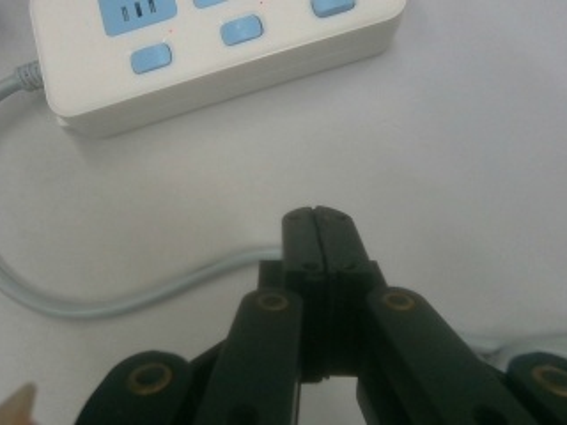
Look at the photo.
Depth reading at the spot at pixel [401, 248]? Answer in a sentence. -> The distance between the camera and the spot at pixel [401, 248] comes out to 18.0cm.
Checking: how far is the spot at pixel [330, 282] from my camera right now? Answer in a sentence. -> The scene depth at the spot at pixel [330, 282] is 8.2cm.
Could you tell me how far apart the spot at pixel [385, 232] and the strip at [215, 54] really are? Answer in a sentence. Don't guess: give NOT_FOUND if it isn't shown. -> The 3D distance between the spot at pixel [385, 232] and the strip at [215, 54] comes to 11.1cm.
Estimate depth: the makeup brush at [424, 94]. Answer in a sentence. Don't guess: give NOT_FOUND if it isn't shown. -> NOT_FOUND
